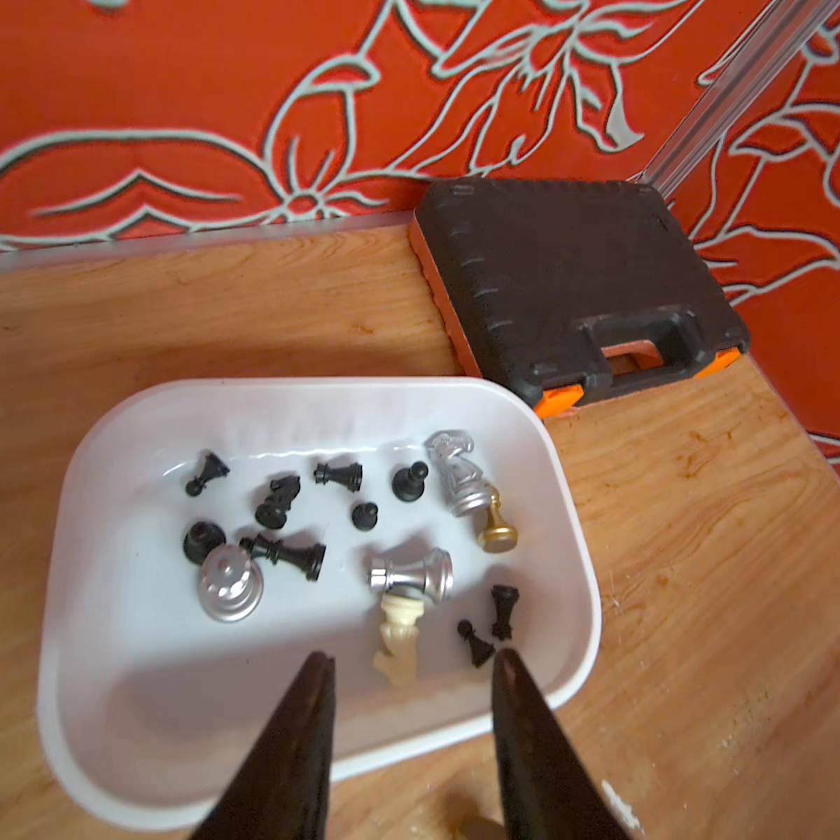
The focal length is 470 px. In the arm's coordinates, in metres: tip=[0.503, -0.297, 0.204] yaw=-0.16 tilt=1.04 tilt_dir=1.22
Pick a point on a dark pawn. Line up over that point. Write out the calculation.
Dark pawn: pixel (480, 649)
Going straight down, the gripper lands at: (301, 695)
Offset right in the picture ≈ 0.097 m
Offset up in the picture ≈ 0.023 m
Picture right, in the arm's axes = (cos(yaw), sin(yaw)) = (cos(-0.16), sin(-0.16)) = (0.987, -0.159)
Picture up, in the arm's axes = (-sin(yaw), cos(yaw)) = (0.159, 0.987)
Move = offset right × picture right + offset up × picture up = 0.097 × (0.987, -0.159) + 0.023 × (0.159, 0.987) = (0.099, 0.007) m
New position = tip + move = (0.503, -0.297) + (0.099, 0.007) = (0.602, -0.290) m
Length of the move = √(0.099² + 0.007²) = 0.099 m
Lined up to begin with (within 0.02 m)? 0.099 ≥ 0.02, so no
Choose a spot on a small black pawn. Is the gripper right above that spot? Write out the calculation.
Small black pawn: pixel (214, 467)
Going straight down, the gripper lands at: (301, 695)
Offset right in the picture ≈ -0.062 m
Offset up in the picture ≈ 0.102 m
Picture right, in the arm's axes = (cos(yaw), sin(yaw)) = (cos(-0.16), sin(-0.16)) = (0.987, -0.159)
Picture up, in the arm's axes = (-sin(yaw), cos(yaw)) = (0.159, 0.987)
Move = offset right × picture right + offset up × picture up = -0.062 × (0.987, -0.159) + 0.102 × (0.159, 0.987) = (-0.045, 0.111) m
New position = tip + move = (0.503, -0.297) + (-0.045, 0.111) = (0.458, -0.186) m
Length of the move = √((-0.045)² + 0.111²) = 0.120 m
Lined up (within 0.02 m)? 0.120 ≥ 0.02, so no
